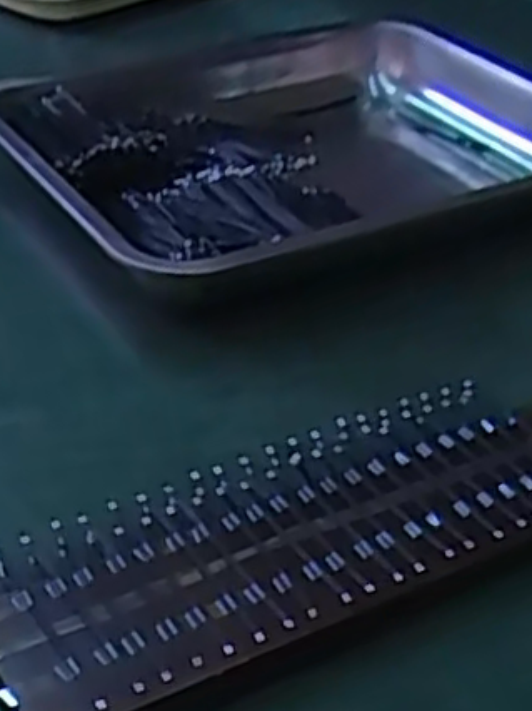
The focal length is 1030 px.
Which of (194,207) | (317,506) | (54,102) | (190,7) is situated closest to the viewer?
(317,506)

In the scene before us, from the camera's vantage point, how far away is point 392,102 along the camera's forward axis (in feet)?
2.561

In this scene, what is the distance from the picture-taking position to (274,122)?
2.497 ft

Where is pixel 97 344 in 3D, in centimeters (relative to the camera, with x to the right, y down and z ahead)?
(-8.4, -0.5, 51.2)

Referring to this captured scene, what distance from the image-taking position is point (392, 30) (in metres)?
0.790

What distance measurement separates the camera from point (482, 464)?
0.431 meters

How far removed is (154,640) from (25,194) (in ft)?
1.213

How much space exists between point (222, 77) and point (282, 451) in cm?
40.2

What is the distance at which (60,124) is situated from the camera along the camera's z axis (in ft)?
2.166

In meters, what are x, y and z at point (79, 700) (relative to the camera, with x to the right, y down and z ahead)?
(-0.059, 0.109, 0.315)

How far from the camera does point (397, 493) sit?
0.411 m

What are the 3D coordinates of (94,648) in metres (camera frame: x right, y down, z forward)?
(-0.057, 0.098, 0.334)

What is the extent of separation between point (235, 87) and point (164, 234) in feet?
0.763

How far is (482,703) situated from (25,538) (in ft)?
0.572

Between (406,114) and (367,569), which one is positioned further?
(406,114)

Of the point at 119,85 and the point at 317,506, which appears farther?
the point at 119,85

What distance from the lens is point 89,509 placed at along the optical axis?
0.388m

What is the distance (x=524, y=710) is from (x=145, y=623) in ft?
0.442

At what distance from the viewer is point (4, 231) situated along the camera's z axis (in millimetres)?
610

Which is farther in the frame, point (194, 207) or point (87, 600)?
point (194, 207)

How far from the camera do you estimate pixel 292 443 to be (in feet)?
1.415

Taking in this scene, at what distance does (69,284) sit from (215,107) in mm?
235

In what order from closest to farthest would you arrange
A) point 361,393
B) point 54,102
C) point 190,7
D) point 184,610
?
1. point 184,610
2. point 361,393
3. point 54,102
4. point 190,7
